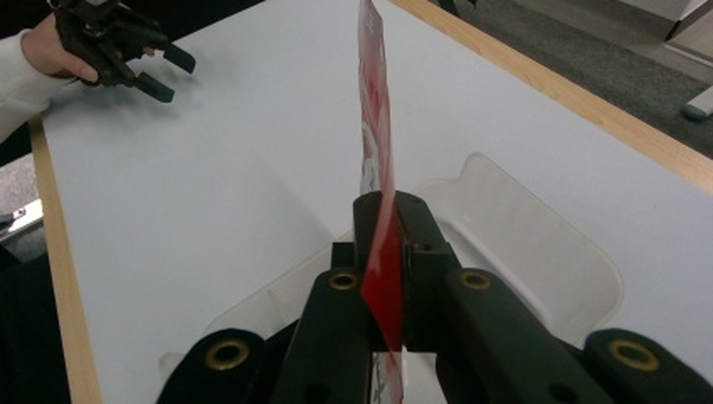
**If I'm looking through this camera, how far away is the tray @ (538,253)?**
290 millimetres

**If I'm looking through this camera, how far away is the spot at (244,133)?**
422 millimetres

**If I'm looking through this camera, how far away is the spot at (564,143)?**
369 millimetres

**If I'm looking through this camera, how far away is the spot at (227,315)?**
301 millimetres

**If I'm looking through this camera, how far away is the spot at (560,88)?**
431 millimetres

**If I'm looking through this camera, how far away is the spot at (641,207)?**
323 millimetres

